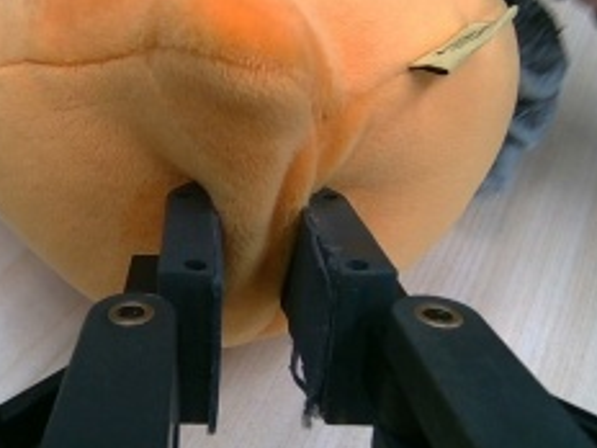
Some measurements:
Q1. Please tell me whether pixel x=127, y=253 or the orange plush toy at x=225, y=86 is farther from the camera. Reply in plain English.
A1. Between pixel x=127, y=253 and the orange plush toy at x=225, y=86, the object deeper in the scene is pixel x=127, y=253.

Q2. i need the depth for pixel x=456, y=68
Answer in meters. Reply in plain English.
A2. The distance from the camera to pixel x=456, y=68 is 0.108 m.

Q3. What distance is pixel x=508, y=374 from the camera at, in meters? Reply in plain English.
A3. By my estimate, pixel x=508, y=374 is 0.066 m from the camera.

Q4. Not the pixel distance, the real one: how far is pixel x=508, y=374 from the orange plush toy at x=225, y=86, in meters? Reply in plain English.
A4. Pixel x=508, y=374 and the orange plush toy at x=225, y=86 are 0.052 m apart.

Q5. What's the 3D distance pixel x=230, y=93 to pixel x=124, y=230, in meters? Reply in plain English.
A5. The real-world distance between pixel x=230, y=93 and pixel x=124, y=230 is approximately 0.037 m.

Q6. I want to know how far pixel x=266, y=127 is from the camera. Answer in meters. Reply in plain English.
A6. By my estimate, pixel x=266, y=127 is 0.087 m from the camera.

Q7. depth from camera for pixel x=230, y=93
Answer in meters. Reply in plain English.
A7. The distance from the camera to pixel x=230, y=93 is 0.083 m.

Q8. What's the z-distance of pixel x=124, y=230 from the camera, in meters? Reply in plain English.
A8. Relative to the camera, pixel x=124, y=230 sits at a depth of 0.103 m.

